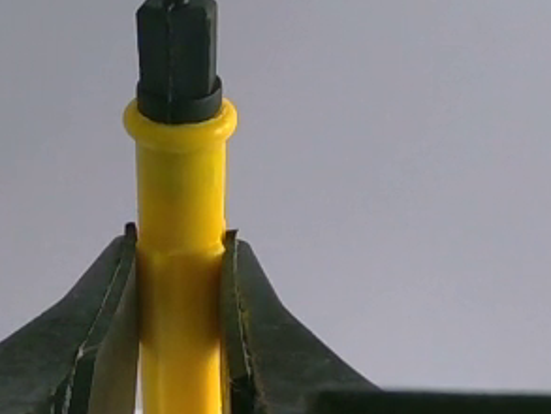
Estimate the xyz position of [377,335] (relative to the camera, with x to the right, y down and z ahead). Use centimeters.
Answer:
(11.2, 14.4, 85.9)

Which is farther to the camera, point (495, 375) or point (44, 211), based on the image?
point (495, 375)

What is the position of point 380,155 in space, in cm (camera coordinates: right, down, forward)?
(10.4, -5.2, 75.1)

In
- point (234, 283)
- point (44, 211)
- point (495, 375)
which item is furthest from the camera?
point (495, 375)

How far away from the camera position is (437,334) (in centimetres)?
87.3

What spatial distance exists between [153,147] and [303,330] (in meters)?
0.039

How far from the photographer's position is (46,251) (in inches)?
29.16

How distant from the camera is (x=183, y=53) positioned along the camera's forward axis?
0.113 meters

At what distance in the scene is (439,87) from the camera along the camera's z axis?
728 millimetres

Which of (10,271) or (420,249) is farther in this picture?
(420,249)

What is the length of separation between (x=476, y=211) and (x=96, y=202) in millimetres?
396

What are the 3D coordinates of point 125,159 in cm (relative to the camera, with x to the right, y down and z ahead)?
(-14.8, -4.7, 71.3)

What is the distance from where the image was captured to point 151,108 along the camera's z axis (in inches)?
4.61

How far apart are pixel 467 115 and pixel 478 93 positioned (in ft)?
0.081

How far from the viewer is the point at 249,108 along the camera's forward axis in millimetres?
701

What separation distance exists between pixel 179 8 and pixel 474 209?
0.727 metres

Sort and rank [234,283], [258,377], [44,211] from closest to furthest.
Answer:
[258,377]
[234,283]
[44,211]

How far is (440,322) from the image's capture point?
2.844 feet

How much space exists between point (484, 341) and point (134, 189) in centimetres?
44.8

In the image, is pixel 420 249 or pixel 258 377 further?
pixel 420 249

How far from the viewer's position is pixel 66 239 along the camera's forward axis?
740 mm

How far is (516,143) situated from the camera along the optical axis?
30.50 inches

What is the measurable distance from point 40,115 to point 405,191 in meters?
0.373
